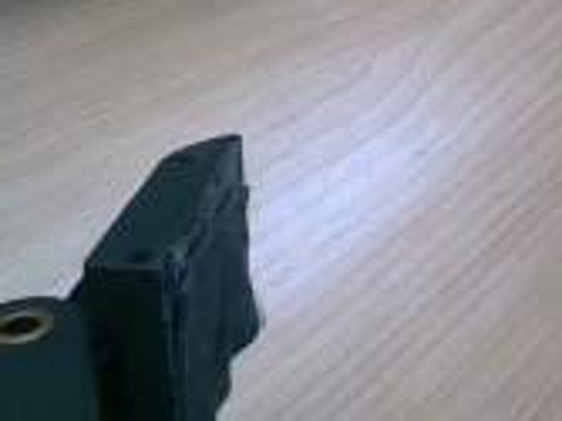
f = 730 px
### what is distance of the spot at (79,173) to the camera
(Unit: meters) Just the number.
0.20

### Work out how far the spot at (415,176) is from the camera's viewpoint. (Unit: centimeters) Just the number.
22

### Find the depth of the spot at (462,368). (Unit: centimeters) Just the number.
20

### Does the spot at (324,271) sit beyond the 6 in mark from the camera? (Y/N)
Y.

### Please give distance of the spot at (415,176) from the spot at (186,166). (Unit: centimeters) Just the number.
14

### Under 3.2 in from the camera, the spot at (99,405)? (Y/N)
Y.

